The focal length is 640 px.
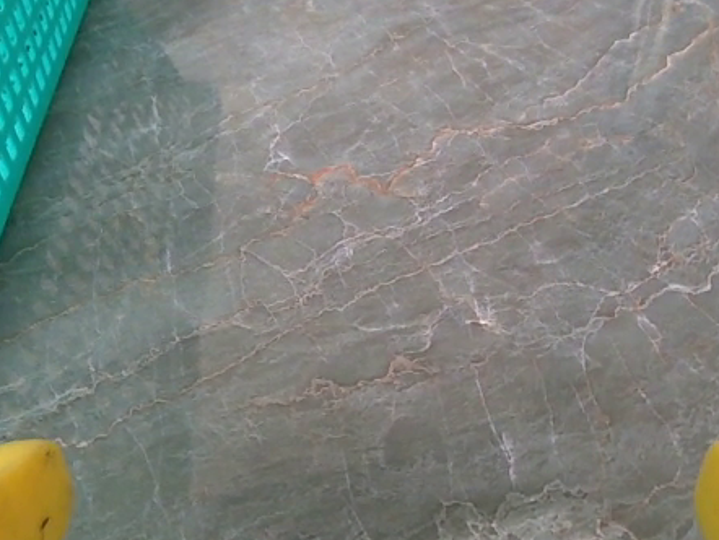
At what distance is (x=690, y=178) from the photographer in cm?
20.7

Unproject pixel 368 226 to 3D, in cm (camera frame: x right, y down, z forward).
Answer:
(0.3, -1.5, 21.3)

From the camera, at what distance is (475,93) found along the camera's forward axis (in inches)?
9.73

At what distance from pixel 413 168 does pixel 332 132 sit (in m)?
0.038

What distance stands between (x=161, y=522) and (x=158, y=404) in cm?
3.3

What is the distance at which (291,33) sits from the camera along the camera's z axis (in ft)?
0.949

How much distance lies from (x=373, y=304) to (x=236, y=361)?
0.143 feet

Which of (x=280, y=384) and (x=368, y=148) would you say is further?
(x=368, y=148)

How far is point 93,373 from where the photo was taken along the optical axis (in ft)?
0.634

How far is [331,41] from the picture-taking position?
282 millimetres

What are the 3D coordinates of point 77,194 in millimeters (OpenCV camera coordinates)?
(-106, -29, 241)

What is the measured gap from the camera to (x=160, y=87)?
0.277m

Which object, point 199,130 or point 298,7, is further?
point 298,7

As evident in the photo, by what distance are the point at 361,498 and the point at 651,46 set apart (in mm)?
211

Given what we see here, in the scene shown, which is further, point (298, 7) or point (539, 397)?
point (298, 7)

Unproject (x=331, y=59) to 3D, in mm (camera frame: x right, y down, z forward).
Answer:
(-12, -92, 273)

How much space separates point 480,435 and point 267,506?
0.186ft

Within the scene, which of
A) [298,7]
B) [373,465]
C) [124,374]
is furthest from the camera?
[298,7]

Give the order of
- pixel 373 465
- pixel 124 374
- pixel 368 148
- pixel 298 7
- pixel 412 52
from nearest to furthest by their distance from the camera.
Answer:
pixel 373 465
pixel 124 374
pixel 368 148
pixel 412 52
pixel 298 7

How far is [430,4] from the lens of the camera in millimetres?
291

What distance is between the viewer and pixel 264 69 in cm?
27.5

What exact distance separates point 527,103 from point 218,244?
12.8 cm

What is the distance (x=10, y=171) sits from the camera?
0.754 feet
